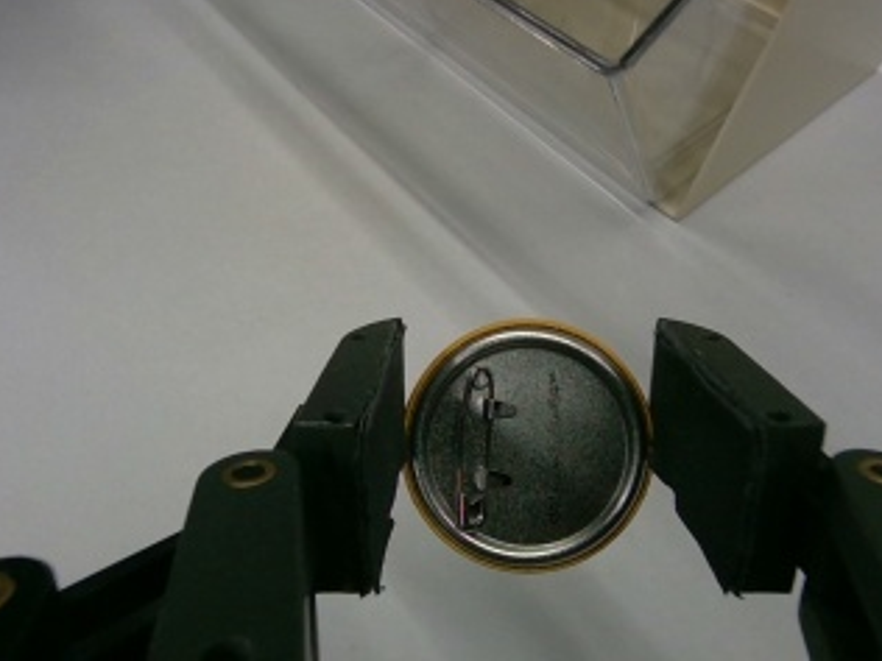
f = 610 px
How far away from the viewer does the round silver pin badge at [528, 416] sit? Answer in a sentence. The range from the camera to the round silver pin badge at [528, 416] is 8.9 centimetres.
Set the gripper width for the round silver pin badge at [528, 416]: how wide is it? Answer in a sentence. The round silver pin badge at [528, 416] measures 3.5 centimetres across.
